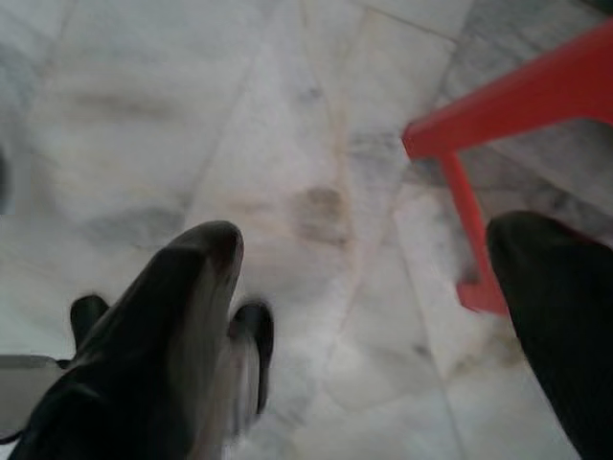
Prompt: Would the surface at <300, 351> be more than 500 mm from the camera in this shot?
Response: Yes.

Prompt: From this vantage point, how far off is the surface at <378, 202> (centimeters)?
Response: About 67.0 cm.

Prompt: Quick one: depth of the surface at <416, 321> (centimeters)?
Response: About 68.7 cm.

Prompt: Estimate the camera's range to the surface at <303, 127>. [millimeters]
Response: About 654 mm.

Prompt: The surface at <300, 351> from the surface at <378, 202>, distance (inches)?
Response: About 11.4 in.

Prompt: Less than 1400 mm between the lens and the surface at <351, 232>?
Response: Yes.

